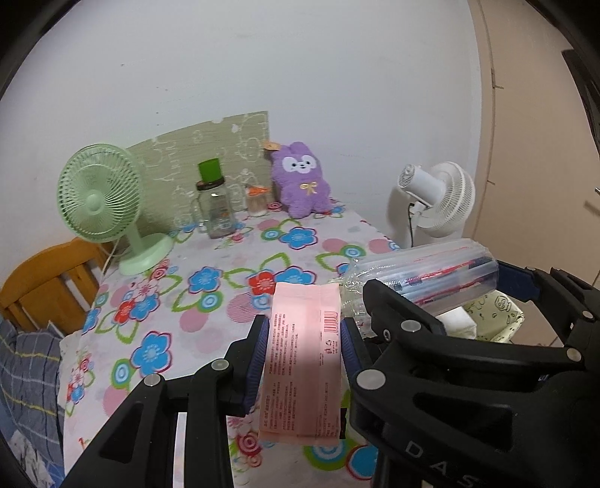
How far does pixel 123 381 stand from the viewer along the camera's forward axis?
23.4 centimetres

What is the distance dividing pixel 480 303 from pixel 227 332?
351 millimetres

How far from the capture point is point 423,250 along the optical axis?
131mm

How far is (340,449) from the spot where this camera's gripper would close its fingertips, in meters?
0.169

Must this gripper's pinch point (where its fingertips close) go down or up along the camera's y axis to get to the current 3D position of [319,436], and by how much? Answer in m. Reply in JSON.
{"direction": "down", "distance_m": 0.045}

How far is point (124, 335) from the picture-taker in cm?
30.6

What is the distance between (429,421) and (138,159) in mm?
714

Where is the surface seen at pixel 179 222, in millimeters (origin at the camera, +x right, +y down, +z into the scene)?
(-366, -117, 613)

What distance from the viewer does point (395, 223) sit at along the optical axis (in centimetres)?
93.1

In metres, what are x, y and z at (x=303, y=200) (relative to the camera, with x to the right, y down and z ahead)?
(0.003, -0.154, 0.563)

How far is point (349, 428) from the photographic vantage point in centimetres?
19.6

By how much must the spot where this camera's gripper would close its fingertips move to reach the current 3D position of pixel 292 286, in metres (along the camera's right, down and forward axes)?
(-0.006, -0.021, 0.006)

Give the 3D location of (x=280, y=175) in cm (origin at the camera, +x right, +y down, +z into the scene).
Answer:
(-5.7, -22.6, 57.0)

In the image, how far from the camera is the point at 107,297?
1.271 feet

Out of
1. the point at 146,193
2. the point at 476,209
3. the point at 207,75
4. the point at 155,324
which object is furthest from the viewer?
the point at 476,209

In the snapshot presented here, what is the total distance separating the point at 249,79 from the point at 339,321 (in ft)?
2.107

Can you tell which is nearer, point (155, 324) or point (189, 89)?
point (155, 324)

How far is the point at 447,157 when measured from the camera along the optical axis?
828mm

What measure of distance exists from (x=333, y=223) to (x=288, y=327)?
45.5 centimetres

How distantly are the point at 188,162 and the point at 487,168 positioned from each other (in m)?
1.281

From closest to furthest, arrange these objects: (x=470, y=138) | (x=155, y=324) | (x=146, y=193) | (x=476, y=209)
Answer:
(x=155, y=324) < (x=146, y=193) < (x=470, y=138) < (x=476, y=209)

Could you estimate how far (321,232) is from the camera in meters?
0.516

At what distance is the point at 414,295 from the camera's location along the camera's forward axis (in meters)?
0.116

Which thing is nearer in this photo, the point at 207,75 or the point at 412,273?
the point at 412,273

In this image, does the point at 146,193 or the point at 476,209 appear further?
the point at 476,209

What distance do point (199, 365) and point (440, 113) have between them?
1128 millimetres

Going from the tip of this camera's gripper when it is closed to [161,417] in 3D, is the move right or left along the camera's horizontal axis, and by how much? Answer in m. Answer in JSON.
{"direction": "left", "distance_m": 0.045}
